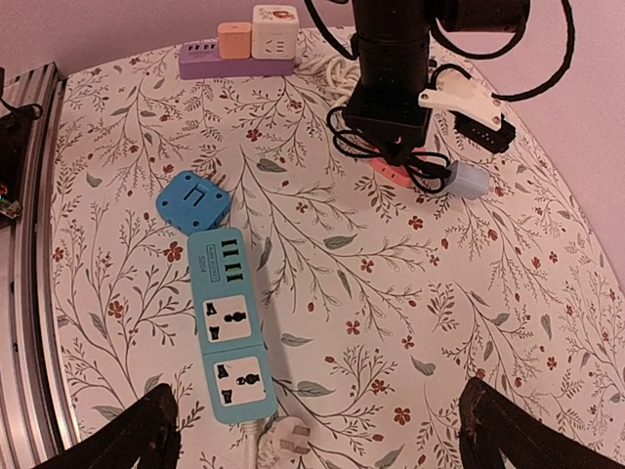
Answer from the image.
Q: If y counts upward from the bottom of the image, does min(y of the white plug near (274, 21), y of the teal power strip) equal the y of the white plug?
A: no
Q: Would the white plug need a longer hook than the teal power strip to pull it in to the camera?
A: yes
